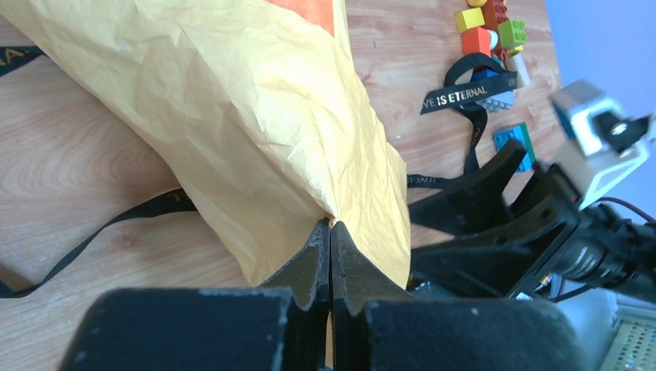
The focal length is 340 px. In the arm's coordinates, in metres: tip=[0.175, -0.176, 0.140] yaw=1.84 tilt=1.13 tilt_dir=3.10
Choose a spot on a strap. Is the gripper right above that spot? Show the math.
Strap: pixel (169, 202)
Where the gripper would land: (236, 230)
Error right in the picture ~ -0.049 m
Error up in the picture ~ 0.019 m
Picture right, in the arm's axes = (cos(yaw), sin(yaw)) = (cos(1.84), sin(1.84)) = (-0.266, 0.964)
Picture up, in the arm's axes = (-sin(yaw), cos(yaw)) = (-0.964, -0.266)
Move = error right * picture right + error up * picture up = -0.049 * (-0.266, 0.964) + 0.019 * (-0.964, -0.266) = (-0.005, -0.052) m
Goal = tip + move = (0.175, -0.176) + (-0.005, -0.052) = (0.170, -0.228) m
Length of the move = sqrt((-0.005)**2 + (-0.052)**2) = 0.052 m
Lined up (within 0.02 m)? 0.052 >= 0.02, so no
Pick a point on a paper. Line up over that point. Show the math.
Paper: pixel (226, 77)
Where the gripper would land: (236, 230)
Error right in the picture ~ -0.048 m
Error up in the picture ~ 0.061 m
Picture right, in the arm's axes = (cos(yaw), sin(yaw)) = (cos(1.84), sin(1.84)) = (-0.266, 0.964)
Picture up, in the arm's axes = (-sin(yaw), cos(yaw)) = (-0.964, -0.266)
Move = error right * picture right + error up * picture up = -0.048 * (-0.266, 0.964) + 0.061 * (-0.964, -0.266) = (-0.046, -0.062) m
Goal = tip + move = (0.175, -0.176) + (-0.046, -0.062) = (0.129, -0.238) m
Length of the move = sqrt((-0.046)**2 + (-0.062)**2) = 0.077 m
Lined up before the move (within 0.02 m)? 0.077 >= 0.02, so no
